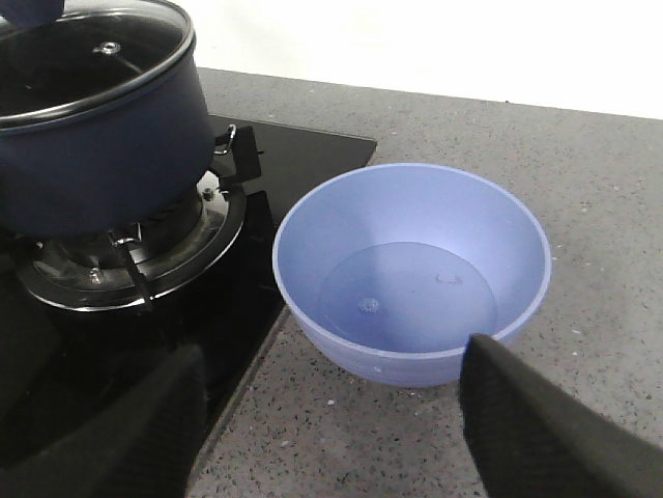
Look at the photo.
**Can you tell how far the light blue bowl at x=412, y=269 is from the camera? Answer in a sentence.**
Along the camera's viewing axis, the light blue bowl at x=412, y=269 is 0.336m out.

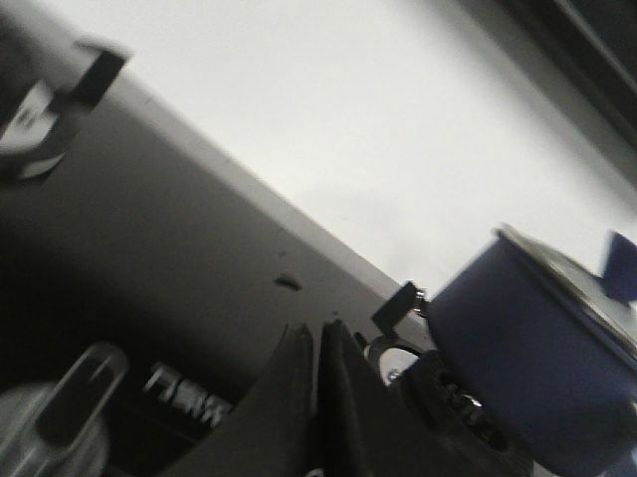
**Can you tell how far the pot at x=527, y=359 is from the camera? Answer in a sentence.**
Along the camera's viewing axis, the pot at x=527, y=359 is 0.288m out.

